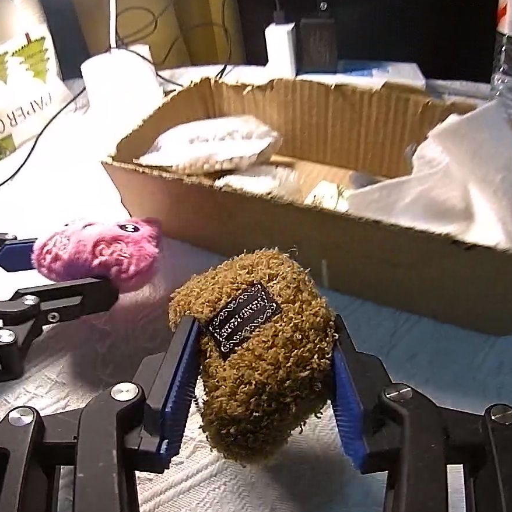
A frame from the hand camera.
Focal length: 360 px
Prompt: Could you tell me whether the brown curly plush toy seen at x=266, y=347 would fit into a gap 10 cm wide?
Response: Yes

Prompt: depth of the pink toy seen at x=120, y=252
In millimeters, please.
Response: 166

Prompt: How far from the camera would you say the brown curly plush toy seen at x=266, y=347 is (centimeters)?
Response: 10.1

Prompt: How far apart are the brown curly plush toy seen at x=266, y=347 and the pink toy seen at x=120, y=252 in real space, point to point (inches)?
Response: 3.9

